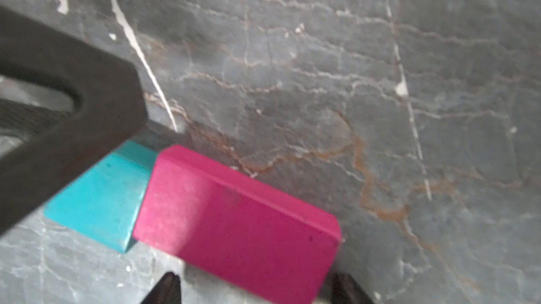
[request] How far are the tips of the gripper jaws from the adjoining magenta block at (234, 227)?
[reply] 1 in
